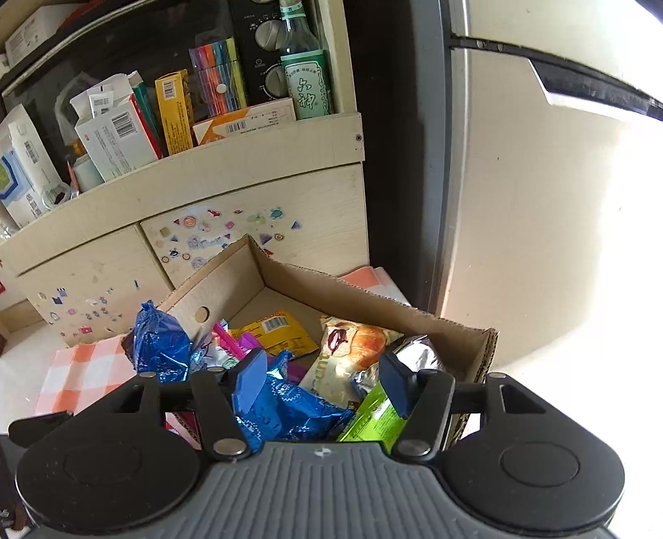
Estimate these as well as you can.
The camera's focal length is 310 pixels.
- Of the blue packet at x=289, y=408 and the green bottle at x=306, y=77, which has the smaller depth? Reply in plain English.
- The blue packet, it seems.
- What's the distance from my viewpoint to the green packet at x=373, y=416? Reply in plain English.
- 17.6cm.
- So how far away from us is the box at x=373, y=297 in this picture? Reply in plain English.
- Close to 28.2cm.
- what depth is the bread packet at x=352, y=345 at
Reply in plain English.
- Close to 25.2cm.
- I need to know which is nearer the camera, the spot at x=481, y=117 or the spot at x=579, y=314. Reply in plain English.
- Looks like the spot at x=481, y=117.
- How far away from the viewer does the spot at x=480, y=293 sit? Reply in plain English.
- Estimated at 36.6cm.
